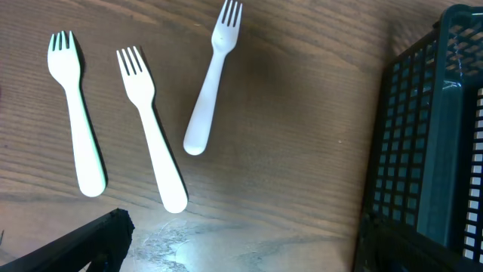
Input: Tell me how far the end effector's fingertips are from the black basket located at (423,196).
Output: Roughly 16 cm.
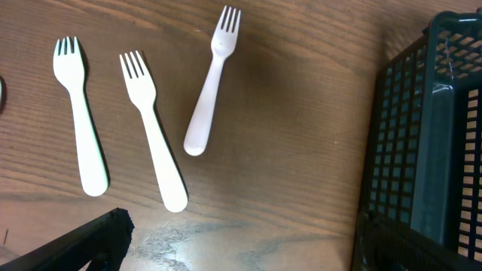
Input: Tell me how far the end effector's fingertips are from the black basket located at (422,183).
Output: Roughly 17 cm.
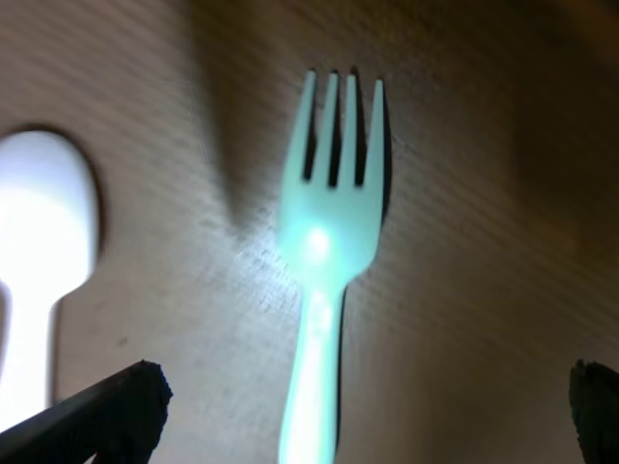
Input: Tell me how far the end effector's fingertips are from the white spoon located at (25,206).
Output: Roughly 10 cm.
